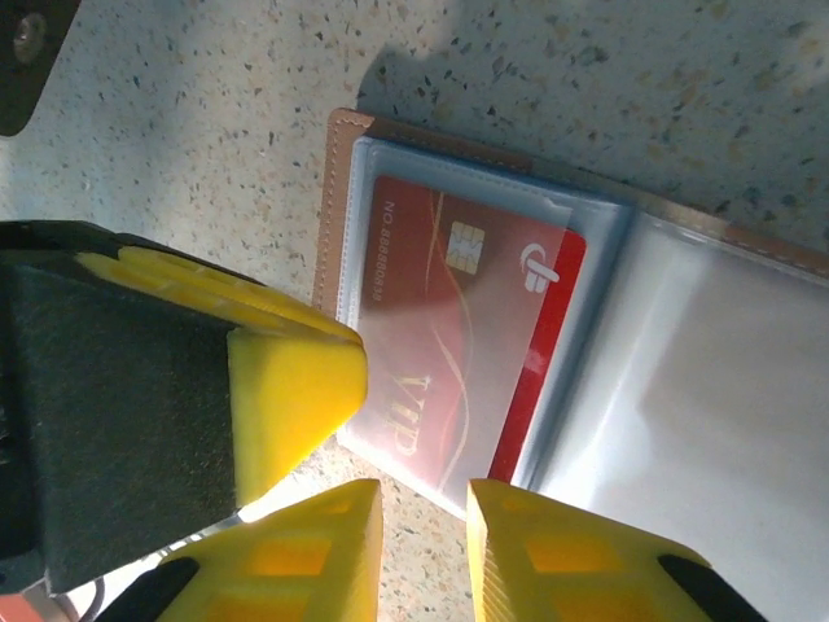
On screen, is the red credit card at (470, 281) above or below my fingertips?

Above

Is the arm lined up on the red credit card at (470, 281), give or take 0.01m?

No

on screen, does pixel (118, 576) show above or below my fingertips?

Below

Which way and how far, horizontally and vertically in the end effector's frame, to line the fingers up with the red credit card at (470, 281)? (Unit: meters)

Right: 0.011m; up: 0.027m

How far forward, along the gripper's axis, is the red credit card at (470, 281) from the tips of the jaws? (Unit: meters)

0.042m

